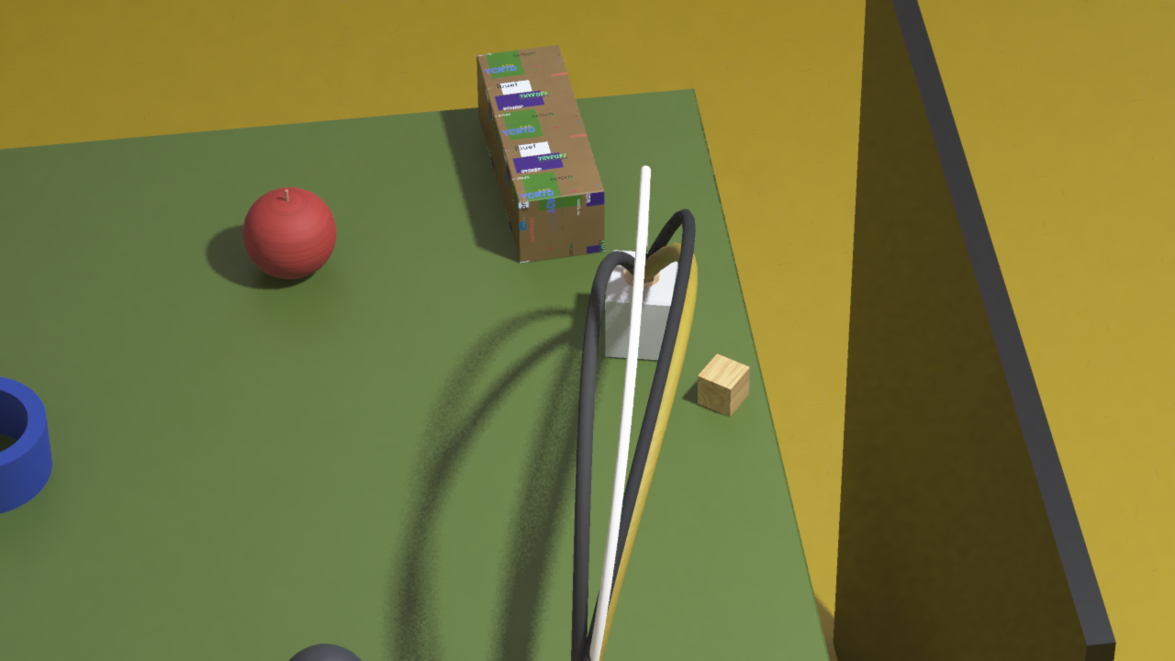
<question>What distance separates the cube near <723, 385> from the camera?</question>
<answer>Roughly 3.08 m</answer>
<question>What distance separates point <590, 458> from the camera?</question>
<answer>Roughly 2.75 m</answer>
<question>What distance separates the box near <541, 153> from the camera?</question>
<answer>Roughly 3.22 m</answer>
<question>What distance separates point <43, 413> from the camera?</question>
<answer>Roughly 3.03 m</answer>
